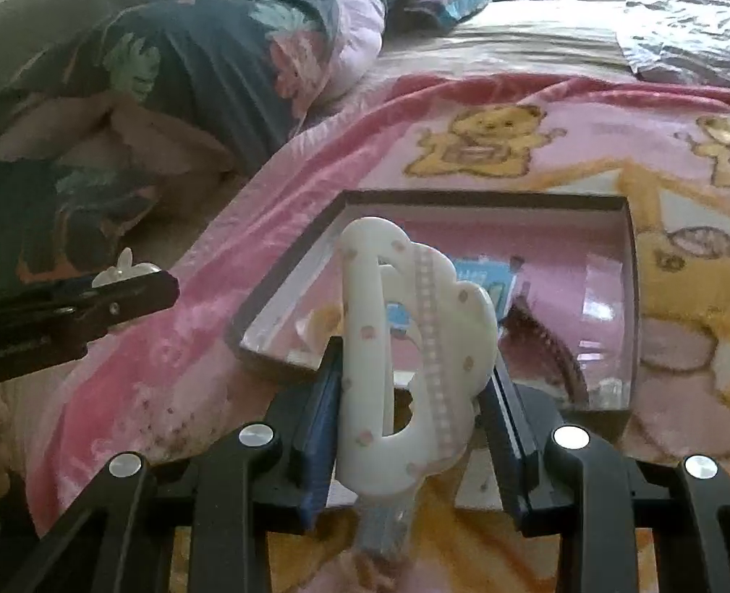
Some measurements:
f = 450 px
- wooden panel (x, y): Not in this picture.
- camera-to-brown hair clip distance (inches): 10.7
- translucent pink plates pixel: No translucent pink plates in view.
